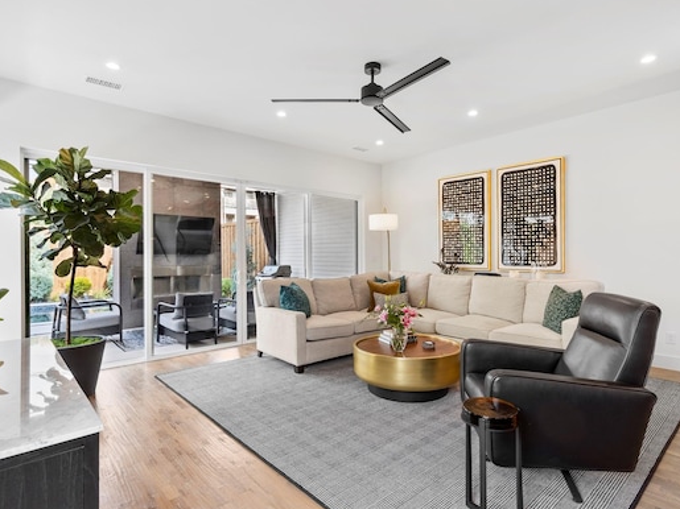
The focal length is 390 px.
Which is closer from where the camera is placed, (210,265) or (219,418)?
(219,418)

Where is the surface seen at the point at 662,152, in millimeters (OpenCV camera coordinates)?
(3373, -1071, 3976)

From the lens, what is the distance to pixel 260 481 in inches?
84.3

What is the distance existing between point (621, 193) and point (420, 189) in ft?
9.28

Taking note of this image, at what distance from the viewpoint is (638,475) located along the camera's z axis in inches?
83.1

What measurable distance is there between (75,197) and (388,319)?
2.63 m

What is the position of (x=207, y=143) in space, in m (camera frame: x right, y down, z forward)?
(-1.68, -1.43, 5.00)

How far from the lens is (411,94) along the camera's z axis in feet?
13.0

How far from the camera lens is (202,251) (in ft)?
16.8

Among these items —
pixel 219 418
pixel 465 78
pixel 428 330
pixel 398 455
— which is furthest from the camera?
pixel 428 330

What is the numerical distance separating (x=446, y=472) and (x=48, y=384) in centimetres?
195

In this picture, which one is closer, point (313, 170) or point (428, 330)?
point (428, 330)

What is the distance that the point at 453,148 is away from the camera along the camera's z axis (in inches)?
233

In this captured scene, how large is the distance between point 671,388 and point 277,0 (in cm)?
448

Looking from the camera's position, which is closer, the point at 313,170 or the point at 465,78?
the point at 465,78

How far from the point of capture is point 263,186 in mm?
5577

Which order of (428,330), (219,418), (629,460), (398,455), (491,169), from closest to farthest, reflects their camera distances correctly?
1. (629,460)
2. (398,455)
3. (219,418)
4. (428,330)
5. (491,169)

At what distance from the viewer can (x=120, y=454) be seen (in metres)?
2.45

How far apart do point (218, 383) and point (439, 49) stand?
3502mm

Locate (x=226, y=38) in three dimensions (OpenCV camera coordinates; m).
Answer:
(-0.86, -1.64, 2.96)

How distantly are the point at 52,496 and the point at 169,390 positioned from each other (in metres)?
2.74

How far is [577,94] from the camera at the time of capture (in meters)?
3.93

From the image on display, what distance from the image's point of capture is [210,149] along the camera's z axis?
502cm
